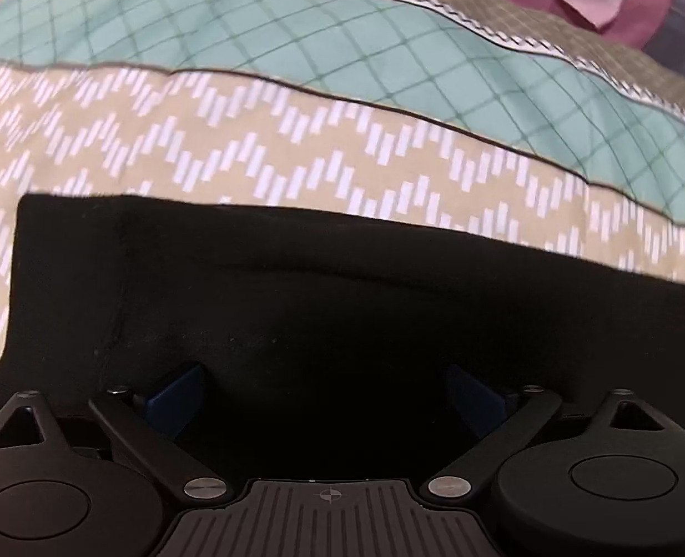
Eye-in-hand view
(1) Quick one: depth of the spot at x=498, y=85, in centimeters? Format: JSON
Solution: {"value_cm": 19.5}
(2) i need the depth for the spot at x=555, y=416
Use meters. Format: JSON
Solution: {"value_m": 0.084}
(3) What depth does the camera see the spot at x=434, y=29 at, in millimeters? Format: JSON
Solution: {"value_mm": 198}
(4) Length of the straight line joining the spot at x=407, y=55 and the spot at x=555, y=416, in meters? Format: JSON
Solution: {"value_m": 0.187}
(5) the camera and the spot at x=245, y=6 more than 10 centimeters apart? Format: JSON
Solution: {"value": true}
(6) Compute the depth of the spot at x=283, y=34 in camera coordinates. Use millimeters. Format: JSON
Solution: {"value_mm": 192}
